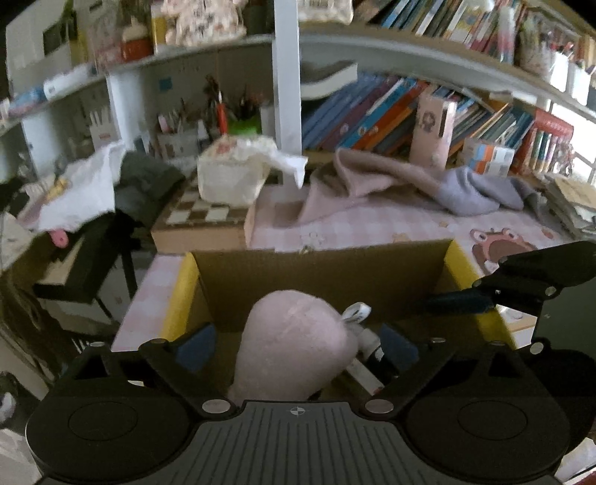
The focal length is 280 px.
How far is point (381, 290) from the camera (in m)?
0.255
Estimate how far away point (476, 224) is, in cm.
45.3
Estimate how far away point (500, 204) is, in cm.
51.2
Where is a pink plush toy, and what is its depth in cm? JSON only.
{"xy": [297, 344], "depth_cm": 16.5}
